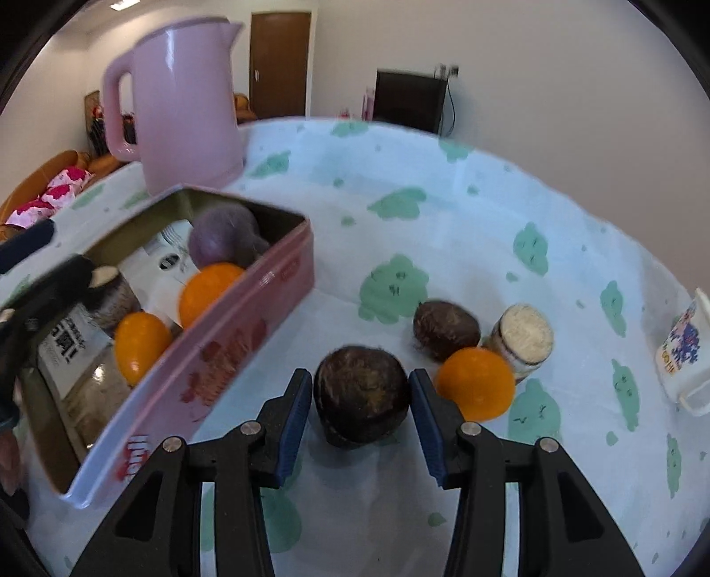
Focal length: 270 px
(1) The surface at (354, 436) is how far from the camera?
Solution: Around 10.0 centimeters
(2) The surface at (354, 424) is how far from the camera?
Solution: Around 9.8 centimeters
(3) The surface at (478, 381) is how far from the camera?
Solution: Around 10.8 centimeters
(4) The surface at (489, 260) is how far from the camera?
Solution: Around 21.7 centimeters
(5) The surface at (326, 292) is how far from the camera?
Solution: Around 17.6 centimeters
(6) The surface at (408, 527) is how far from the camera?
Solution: Around 8.8 centimeters
